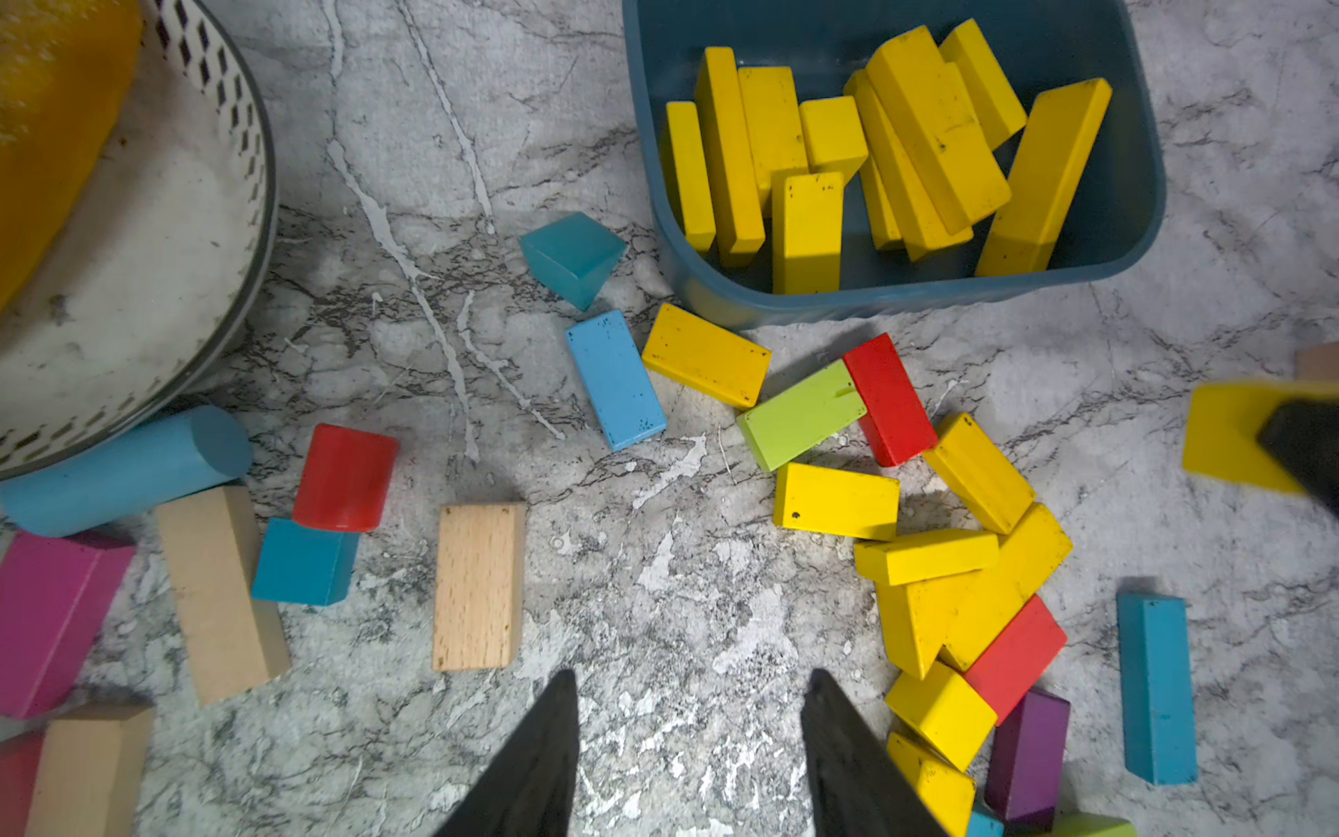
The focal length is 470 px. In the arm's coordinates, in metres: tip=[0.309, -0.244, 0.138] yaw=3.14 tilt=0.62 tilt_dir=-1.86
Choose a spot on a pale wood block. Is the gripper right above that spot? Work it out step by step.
Pale wood block: pixel (206, 524)
Where the gripper would land: (630, 574)
Offset right in the picture ≈ -0.164 m
Offset up in the picture ≈ 0.026 m
Picture right, in the arm's axes = (cos(yaw), sin(yaw)) = (cos(3.14), sin(3.14)) = (-1.000, 0.002)
Picture up, in the arm's axes = (-sin(yaw), cos(yaw)) = (-0.002, -1.000)
Move = offset right × picture right + offset up × picture up = -0.164 × (-1.000, 0.002) + 0.026 × (-0.002, -1.000) = (0.164, -0.026) m
New position = tip + move = (0.309, -0.244) + (0.164, -0.026) = (0.473, -0.270) m
Distance to move = √(0.164² + (-0.026)²) = 0.166 m
Lined up (within 0.02 m)? 0.166 ≥ 0.02, so no
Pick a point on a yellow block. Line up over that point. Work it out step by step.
Yellow block: pixel (1067, 111)
Where the gripper would land: (630, 574)
Offset right in the picture ≈ 0.204 m
Offset up in the picture ≈ 0.206 m
Picture right, in the arm's axes = (cos(yaw), sin(yaw)) = (cos(3.14), sin(3.14)) = (-1.000, 0.002)
Picture up, in the arm's axes = (-sin(yaw), cos(yaw)) = (-0.002, -1.000)
Move = offset right × picture right + offset up × picture up = 0.204 × (-1.000, 0.002) + 0.206 × (-0.002, -1.000) = (-0.204, -0.206) m
New position = tip + move = (0.309, -0.244) + (-0.204, -0.206) = (0.105, -0.450) m
Distance to move = √((-0.204)² + (-0.206)²) = 0.290 m
Lined up to begin with (within 0.02 m)? 0.290 ≥ 0.02, so no
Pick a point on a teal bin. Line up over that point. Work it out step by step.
Teal bin: pixel (1057, 42)
Where the gripper would land: (630, 574)
Offset right in the picture ≈ 0.211 m
Offset up in the picture ≈ 0.249 m
Picture right, in the arm's axes = (cos(yaw), sin(yaw)) = (cos(3.14), sin(3.14)) = (-1.000, 0.002)
Picture up, in the arm's axes = (-sin(yaw), cos(yaw)) = (-0.002, -1.000)
Move = offset right × picture right + offset up × picture up = 0.211 × (-1.000, 0.002) + 0.249 × (-0.002, -1.000) = (-0.211, -0.249) m
New position = tip + move = (0.309, -0.244) + (-0.211, -0.249) = (0.098, -0.493) m
Distance to move = √((-0.211)² + (-0.249)²) = 0.326 m
Lined up to begin with (within 0.02 m)? 0.326 ≥ 0.02, so no
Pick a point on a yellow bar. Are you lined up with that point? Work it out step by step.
Yellow bar: pixel (718, 97)
Where the gripper would land: (630, 574)
Offset right in the picture ≈ 0.035 m
Offset up in the picture ≈ 0.203 m
Picture right, in the arm's axes = (cos(yaw), sin(yaw)) = (cos(3.14), sin(3.14)) = (-1.000, 0.002)
Picture up, in the arm's axes = (-sin(yaw), cos(yaw)) = (-0.002, -1.000)
Move = offset right × picture right + offset up × picture up = 0.035 × (-1.000, 0.002) + 0.203 × (-0.002, -1.000) = (-0.035, -0.203) m
New position = tip + move = (0.309, -0.244) + (-0.035, -0.203) = (0.274, -0.447) m
Distance to move = √((-0.035)² + (-0.203)²) = 0.206 m
Lined up (within 0.02 m)? 0.206 ≥ 0.02, so no
